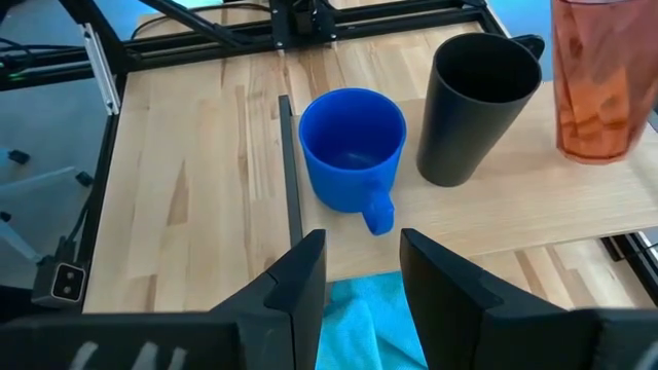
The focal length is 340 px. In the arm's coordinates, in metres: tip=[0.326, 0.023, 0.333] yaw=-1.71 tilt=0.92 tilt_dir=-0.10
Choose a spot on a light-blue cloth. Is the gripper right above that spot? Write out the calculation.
Light-blue cloth: at (368, 337)
Spot straight below the gripper: (360, 348)
Offset right in the image ~ 0.009 m
Offset up in the image ~ 0.011 m
Image right, in the arm's axes = (cos(yaw), sin(yaw)) = (cos(-1.71), sin(-1.71)) = (-0.139, -0.990)
Image up, in the arm's axes = (-sin(yaw), cos(yaw)) = (0.990, -0.139)
Move = offset right * image right + offset up * image up = 0.009 * (-0.139, -0.990) + 0.011 * (0.990, -0.139) = (0.010, -0.010) m
Goal = tip + move = (0.326, 0.023) + (0.010, -0.010) = (0.336, 0.013) m
Length of the move = sqrt(0.010**2 + (-0.010)**2) = 0.014 m
Lined up (within 0.02 m)? 0.014 < 0.02, so yes
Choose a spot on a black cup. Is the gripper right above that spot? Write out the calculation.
Black cup: at (485, 76)
Spot straight below the gripper: (360, 348)
Offset right in the image ~ 0.110 m
Offset up in the image ~ 0.183 m
Image right, in the arm's axes = (cos(yaw), sin(yaw)) = (cos(-1.71), sin(-1.71)) = (-0.139, -0.990)
Image up, in the arm's axes = (-sin(yaw), cos(yaw)) = (0.990, -0.139)
Move = offset right * image right + offset up * image up = 0.110 * (-0.139, -0.990) + 0.183 * (0.990, -0.139) = (0.166, -0.134) m
Goal = tip + move = (0.326, 0.023) + (0.166, -0.134) = (0.492, -0.111) m
Length of the move = sqrt(0.166**2 + (-0.134)**2) = 0.213 m
Lined up (within 0.02 m)? 0.213 >= 0.02, so no
